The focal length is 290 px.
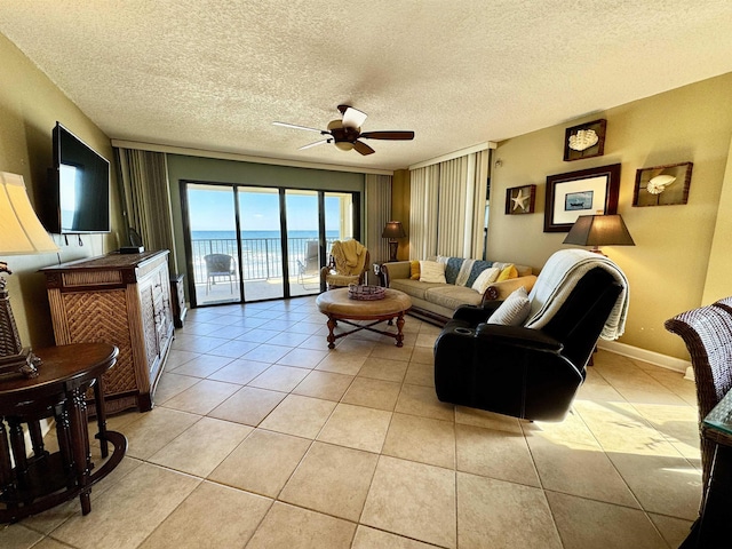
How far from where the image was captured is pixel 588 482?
145cm

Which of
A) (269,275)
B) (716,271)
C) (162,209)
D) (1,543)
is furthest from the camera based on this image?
(269,275)

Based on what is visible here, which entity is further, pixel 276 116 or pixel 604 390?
pixel 276 116

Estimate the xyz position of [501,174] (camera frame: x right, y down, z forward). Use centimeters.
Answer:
(190, -141, 407)

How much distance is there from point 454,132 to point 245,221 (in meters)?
3.52

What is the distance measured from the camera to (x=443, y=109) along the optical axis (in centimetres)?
295

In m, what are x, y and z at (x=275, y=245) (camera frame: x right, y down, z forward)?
(-1.85, -0.59, 5.88)

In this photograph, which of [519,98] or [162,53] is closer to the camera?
[162,53]

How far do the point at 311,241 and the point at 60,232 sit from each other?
388cm

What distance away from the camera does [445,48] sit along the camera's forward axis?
1940mm

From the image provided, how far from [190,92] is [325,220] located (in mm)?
3147

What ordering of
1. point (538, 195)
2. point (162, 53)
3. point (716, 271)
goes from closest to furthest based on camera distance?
point (162, 53) → point (716, 271) → point (538, 195)

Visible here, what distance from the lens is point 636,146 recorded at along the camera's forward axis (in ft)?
9.09

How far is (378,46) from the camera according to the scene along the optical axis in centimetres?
191

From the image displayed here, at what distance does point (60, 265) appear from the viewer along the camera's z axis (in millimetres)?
1852

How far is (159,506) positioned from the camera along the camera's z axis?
51.9 inches

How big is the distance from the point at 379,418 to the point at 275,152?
13.7 ft

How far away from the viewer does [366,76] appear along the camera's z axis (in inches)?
89.9

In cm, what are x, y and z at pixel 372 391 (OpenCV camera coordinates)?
(5, 92, 228)

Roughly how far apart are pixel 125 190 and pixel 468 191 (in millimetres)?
4985

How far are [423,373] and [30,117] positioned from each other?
347 centimetres

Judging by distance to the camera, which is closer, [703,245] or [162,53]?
[162,53]

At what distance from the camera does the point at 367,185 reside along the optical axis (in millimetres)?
5828
